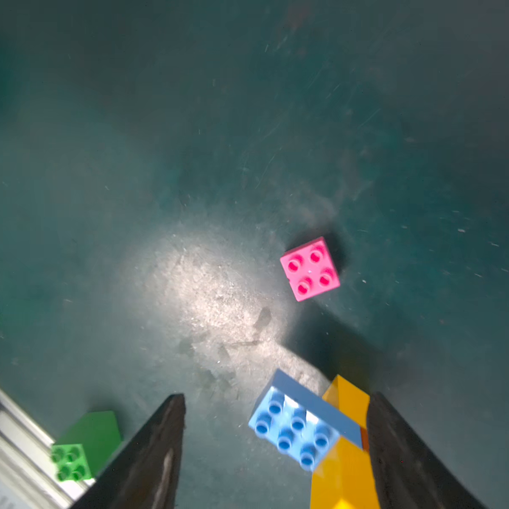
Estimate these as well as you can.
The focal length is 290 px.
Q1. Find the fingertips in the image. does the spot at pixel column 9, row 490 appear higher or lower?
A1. In the image, the spot at pixel column 9, row 490 appears lower than the fingertips.

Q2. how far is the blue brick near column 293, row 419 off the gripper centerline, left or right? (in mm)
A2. About 15 mm to the right.

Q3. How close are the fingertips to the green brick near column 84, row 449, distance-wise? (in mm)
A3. The fingertips are 242 mm from the green brick near column 84, row 449.

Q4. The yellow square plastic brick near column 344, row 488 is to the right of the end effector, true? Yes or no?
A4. Yes

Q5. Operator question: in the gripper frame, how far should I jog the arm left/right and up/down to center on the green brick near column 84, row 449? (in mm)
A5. In the tool frame, pointing the fingers straight at the green brick near column 84, row 449 calls for a shift of 158 mm to the left and 164 mm down.

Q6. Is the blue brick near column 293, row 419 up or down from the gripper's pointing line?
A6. In the gripper's frame, pointing straight at the blue brick near column 293, row 419 requires the gripper to move down.

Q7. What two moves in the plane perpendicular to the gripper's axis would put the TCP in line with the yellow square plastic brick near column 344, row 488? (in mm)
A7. Aligning the claw with the yellow square plastic brick near column 344, row 488 in the gripper's frame takes 41 mm to the right and 89 mm down.

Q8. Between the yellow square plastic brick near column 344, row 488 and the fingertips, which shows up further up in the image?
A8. The fingertips are further up in the image.

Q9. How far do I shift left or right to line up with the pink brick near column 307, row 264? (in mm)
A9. Close to 27 mm to the right.

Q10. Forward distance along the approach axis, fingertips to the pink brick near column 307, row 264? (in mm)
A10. 110 mm ahead.

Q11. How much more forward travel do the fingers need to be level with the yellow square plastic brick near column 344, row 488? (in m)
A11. About 0.022 m.

